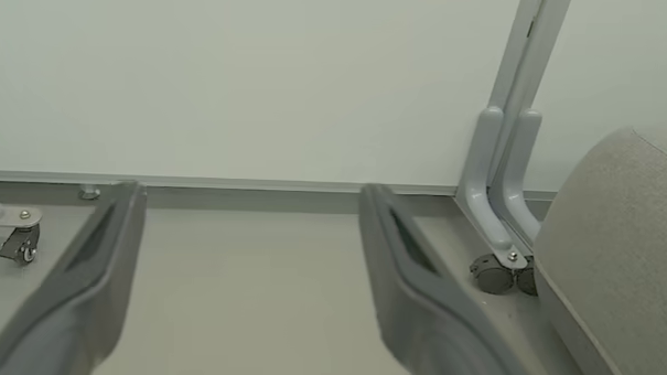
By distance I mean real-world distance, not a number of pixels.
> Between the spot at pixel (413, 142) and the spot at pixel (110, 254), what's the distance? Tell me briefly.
Roughly 90.0 cm.
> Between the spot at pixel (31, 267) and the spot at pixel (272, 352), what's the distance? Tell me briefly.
Roughly 39.1 cm.
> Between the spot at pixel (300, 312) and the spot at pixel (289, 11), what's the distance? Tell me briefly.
Roughly 44.4 cm.
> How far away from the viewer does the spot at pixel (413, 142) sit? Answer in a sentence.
I'd estimate 96.2 cm.
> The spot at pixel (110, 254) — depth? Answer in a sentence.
It's 8.3 cm away.
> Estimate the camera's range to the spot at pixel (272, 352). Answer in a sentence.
The camera is 72.6 cm from the spot at pixel (272, 352).
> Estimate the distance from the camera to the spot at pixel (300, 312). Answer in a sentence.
I'd say 79.9 cm.
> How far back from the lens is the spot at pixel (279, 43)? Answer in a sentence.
I'd estimate 81.8 cm.
